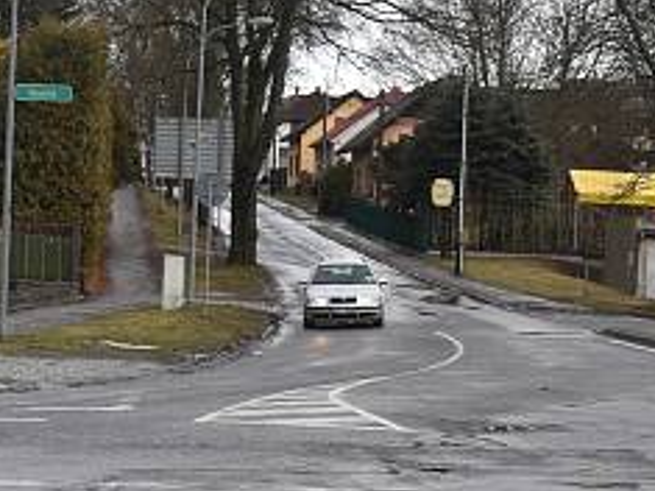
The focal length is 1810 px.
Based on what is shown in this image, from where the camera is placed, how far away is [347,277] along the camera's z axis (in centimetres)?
4425

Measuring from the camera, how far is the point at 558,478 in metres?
14.7

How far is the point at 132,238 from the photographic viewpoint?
7434 centimetres

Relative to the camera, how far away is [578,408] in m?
22.3

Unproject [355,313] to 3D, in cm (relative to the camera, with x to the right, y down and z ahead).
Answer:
(65, 162, 4333)

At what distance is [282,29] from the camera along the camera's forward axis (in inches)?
2402

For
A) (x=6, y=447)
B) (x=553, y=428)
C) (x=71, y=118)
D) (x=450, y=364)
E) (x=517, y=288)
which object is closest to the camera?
(x=6, y=447)

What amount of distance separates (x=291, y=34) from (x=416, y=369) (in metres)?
33.6

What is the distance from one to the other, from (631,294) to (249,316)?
1072 inches

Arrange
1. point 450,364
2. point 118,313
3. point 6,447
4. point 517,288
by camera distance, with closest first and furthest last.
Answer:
point 6,447
point 450,364
point 118,313
point 517,288

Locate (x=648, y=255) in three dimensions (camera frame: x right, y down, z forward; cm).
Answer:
(1163, 35, 6728)

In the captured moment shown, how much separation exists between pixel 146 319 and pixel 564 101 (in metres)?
38.4

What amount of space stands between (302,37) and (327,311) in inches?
764

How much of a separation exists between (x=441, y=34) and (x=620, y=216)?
69.0 ft

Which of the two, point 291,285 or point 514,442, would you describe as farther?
point 291,285

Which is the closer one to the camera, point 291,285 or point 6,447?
point 6,447

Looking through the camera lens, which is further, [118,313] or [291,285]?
[291,285]

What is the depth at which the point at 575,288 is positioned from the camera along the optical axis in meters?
67.3

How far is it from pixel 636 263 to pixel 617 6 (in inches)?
729

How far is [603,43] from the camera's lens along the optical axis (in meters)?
52.8

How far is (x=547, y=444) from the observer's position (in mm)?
17642

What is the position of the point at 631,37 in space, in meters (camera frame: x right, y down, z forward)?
(8.54, -5.86, 52.02)

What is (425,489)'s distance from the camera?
13.6m
